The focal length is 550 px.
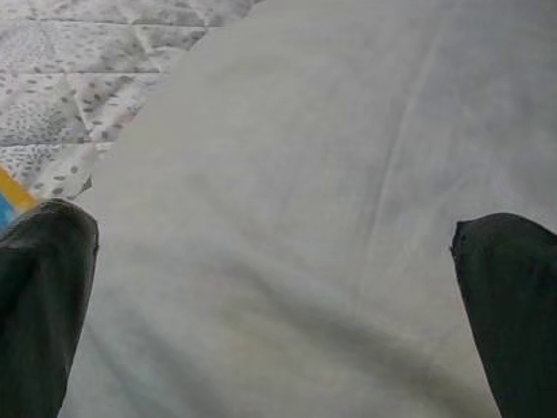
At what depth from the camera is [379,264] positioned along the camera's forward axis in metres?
0.188

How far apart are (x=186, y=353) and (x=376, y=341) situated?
0.063m

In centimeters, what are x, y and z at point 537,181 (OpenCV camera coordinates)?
(9.9, -1.1, 21.7)

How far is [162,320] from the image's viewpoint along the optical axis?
0.193 m

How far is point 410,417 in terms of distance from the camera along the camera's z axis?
0.533 feet

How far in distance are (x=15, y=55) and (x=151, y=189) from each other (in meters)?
0.345

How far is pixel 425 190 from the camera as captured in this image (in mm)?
210

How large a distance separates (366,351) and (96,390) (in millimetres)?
98

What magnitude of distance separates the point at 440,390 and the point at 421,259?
44 mm

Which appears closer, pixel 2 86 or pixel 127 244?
pixel 127 244

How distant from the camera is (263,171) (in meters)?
0.225

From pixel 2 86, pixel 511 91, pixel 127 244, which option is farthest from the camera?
pixel 2 86

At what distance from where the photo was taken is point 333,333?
17.6 cm

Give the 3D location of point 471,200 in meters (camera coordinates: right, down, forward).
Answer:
(0.070, -0.003, 0.207)

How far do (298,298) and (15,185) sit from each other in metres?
0.275

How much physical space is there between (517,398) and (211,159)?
0.570ft

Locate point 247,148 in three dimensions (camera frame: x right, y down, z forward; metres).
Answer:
(-0.013, -0.026, 0.238)

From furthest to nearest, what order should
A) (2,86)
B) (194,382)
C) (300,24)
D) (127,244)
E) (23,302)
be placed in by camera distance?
1. (2,86)
2. (300,24)
3. (127,244)
4. (194,382)
5. (23,302)

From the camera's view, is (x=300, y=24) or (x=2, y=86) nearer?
(x=300, y=24)

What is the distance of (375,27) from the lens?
31.2 centimetres

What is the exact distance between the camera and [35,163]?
1.315 feet

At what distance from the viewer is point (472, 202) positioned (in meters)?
0.206

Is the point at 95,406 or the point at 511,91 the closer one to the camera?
the point at 95,406
